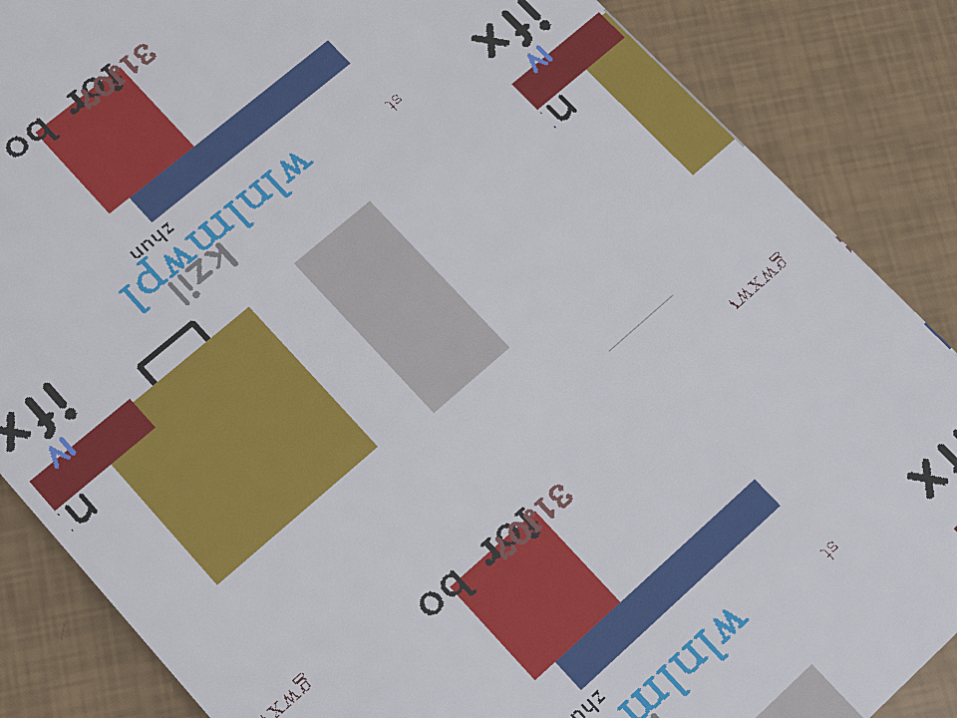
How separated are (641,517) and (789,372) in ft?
0.150

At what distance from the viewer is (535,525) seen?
0.409 meters

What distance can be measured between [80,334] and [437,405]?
78 millimetres

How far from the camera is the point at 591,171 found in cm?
43.4

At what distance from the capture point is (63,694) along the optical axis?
41.0 centimetres

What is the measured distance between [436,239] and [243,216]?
0.043 meters

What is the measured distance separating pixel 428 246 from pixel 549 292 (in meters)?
0.029

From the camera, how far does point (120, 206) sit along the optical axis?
0.429 meters

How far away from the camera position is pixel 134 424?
0.414 m

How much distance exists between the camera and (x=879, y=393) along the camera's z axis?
16.51 inches

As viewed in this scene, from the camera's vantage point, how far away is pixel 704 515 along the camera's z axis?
410 mm

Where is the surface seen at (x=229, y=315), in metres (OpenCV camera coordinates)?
(-0.054, -0.009, 0.422)

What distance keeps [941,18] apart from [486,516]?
0.165m

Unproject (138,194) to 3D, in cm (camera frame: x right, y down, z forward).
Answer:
(-7.5, -3.6, 43.0)

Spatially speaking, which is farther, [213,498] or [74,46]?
[74,46]

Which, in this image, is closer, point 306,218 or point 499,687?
point 499,687

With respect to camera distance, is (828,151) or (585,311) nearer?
(585,311)

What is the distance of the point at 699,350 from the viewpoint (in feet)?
1.382

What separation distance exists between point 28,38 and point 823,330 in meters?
0.189

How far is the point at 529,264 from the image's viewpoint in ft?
1.399

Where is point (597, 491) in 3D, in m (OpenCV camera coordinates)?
(0.025, 0.028, 0.411)
